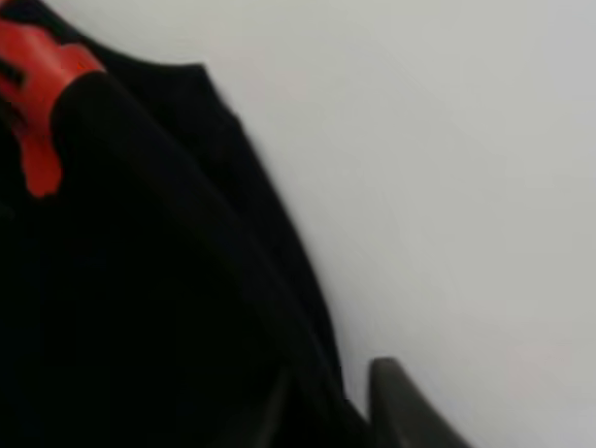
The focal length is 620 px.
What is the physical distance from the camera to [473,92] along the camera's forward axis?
21.8 centimetres

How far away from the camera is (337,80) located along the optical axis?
0.690ft

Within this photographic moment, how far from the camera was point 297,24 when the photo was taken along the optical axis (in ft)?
0.685

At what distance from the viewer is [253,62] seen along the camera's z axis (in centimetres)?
20.6

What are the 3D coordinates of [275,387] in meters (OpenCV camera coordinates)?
(-0.004, 0.027, 0.105)

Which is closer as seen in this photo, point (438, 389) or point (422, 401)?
point (422, 401)

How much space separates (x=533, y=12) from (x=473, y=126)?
48mm

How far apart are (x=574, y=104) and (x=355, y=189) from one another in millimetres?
88

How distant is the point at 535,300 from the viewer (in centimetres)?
21.7

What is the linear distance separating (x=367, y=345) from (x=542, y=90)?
4.34 inches

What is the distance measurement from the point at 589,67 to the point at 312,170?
110 mm

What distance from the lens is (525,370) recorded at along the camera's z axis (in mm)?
214

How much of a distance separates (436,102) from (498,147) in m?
0.027

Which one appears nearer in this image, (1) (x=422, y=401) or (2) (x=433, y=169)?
(1) (x=422, y=401)

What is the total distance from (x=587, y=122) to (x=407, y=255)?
8.3cm

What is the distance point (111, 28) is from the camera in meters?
0.199

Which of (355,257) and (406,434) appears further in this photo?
(355,257)

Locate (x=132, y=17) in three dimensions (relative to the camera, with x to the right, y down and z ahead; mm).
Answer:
(-53, -66, 200)

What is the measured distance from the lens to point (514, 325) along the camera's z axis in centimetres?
21.5

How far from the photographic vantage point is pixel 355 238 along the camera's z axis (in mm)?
208

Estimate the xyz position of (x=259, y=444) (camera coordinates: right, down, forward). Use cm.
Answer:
(-0.5, 3.1, 8.8)
